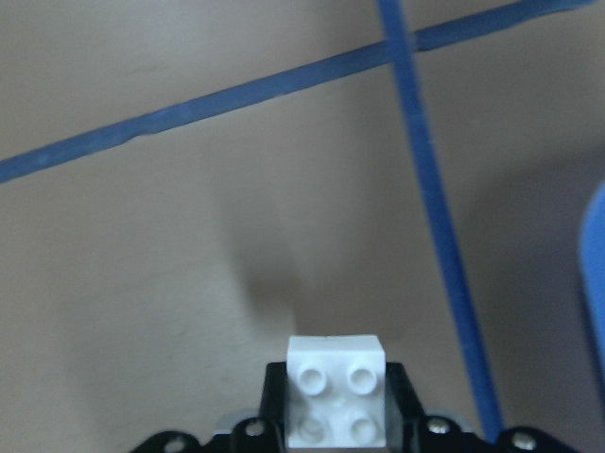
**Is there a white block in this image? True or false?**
True.

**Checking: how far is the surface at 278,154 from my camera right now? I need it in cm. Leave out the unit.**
21.1

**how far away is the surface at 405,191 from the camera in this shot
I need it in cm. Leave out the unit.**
20.8

